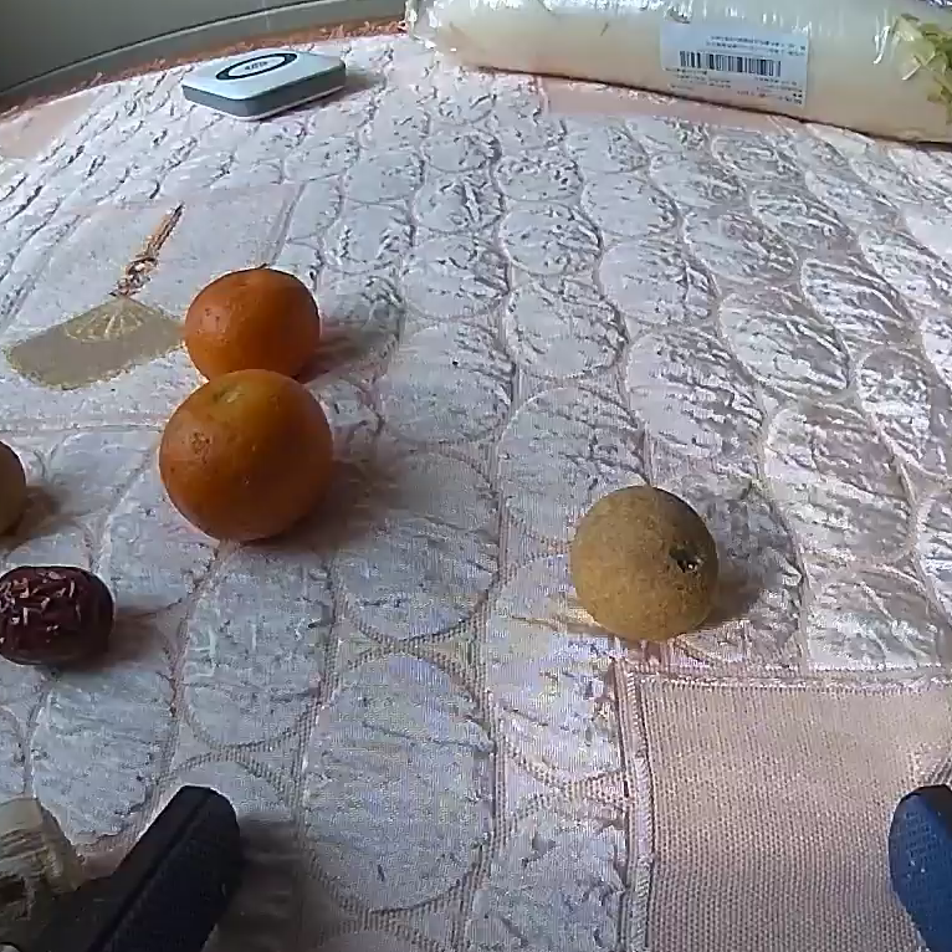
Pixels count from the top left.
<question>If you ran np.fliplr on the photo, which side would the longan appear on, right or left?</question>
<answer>left</answer>
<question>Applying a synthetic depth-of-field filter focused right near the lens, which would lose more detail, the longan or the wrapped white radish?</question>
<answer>the wrapped white radish</answer>
